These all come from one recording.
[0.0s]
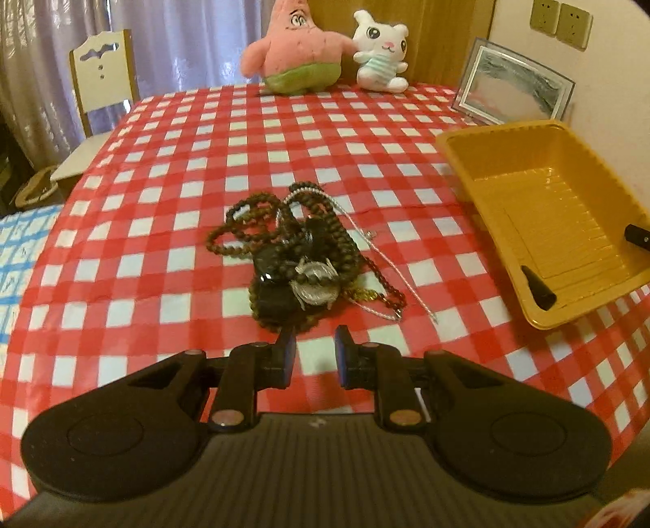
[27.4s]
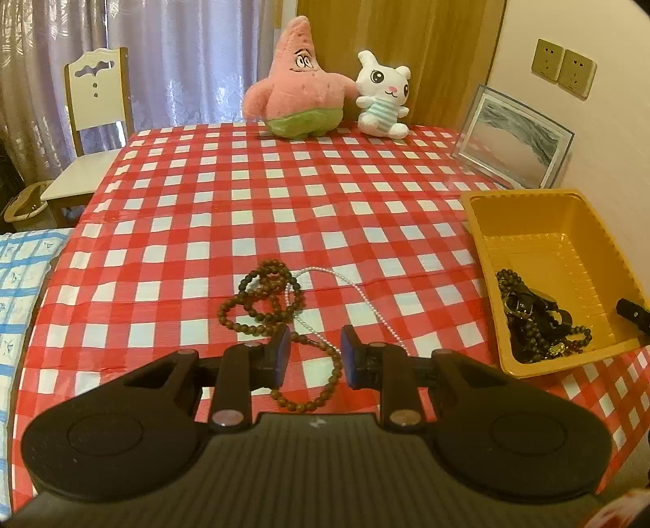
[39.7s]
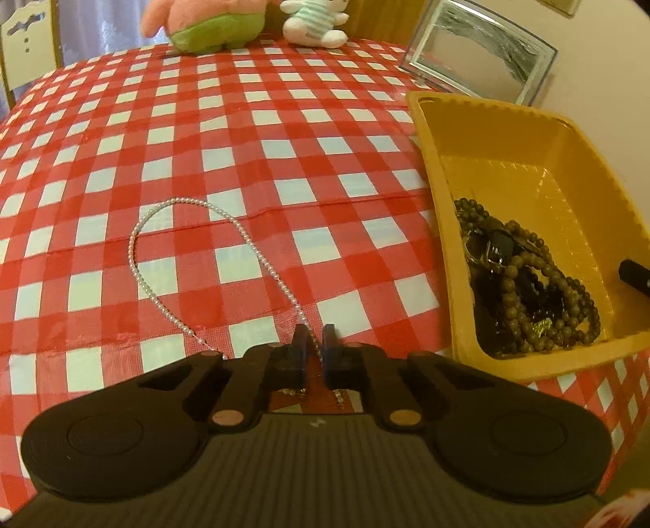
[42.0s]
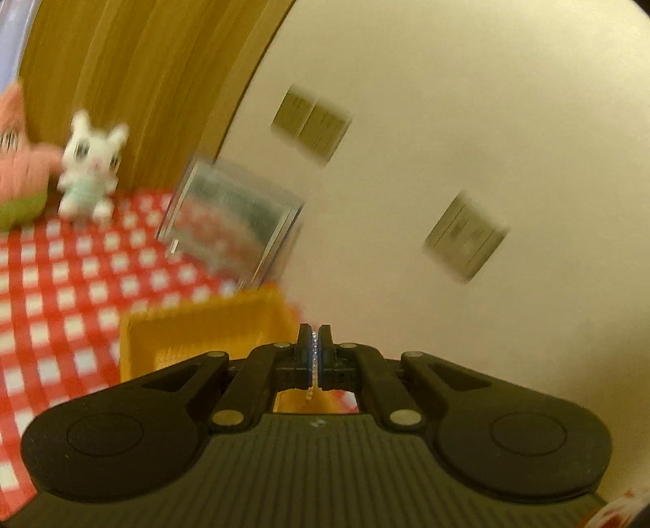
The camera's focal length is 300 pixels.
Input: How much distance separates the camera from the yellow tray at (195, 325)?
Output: Approx. 34.5 cm
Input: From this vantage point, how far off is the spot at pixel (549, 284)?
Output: Approx. 28.7 cm
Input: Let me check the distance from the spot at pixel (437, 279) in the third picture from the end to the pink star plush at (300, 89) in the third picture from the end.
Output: Approx. 37.9 cm
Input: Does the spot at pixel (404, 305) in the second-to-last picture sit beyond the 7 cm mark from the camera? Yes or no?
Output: Yes
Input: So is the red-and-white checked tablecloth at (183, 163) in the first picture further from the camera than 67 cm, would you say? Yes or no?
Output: No
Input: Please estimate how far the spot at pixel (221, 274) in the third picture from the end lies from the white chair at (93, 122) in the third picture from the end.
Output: Approx. 142.4 cm
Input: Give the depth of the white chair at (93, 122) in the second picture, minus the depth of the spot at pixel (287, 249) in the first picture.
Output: 83.9 cm
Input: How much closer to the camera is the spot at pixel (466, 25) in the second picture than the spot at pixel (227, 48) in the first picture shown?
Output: 65.9 cm
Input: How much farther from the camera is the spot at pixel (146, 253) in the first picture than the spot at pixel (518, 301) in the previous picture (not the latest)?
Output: 11.1 cm
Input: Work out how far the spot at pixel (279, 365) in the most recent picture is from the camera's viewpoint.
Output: Approx. 9.6 cm
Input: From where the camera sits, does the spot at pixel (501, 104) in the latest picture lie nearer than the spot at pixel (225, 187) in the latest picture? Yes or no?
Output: Yes
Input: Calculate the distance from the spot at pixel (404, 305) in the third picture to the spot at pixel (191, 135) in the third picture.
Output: Approx. 23.4 cm
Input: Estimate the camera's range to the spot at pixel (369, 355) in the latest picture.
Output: Approx. 9.6 cm
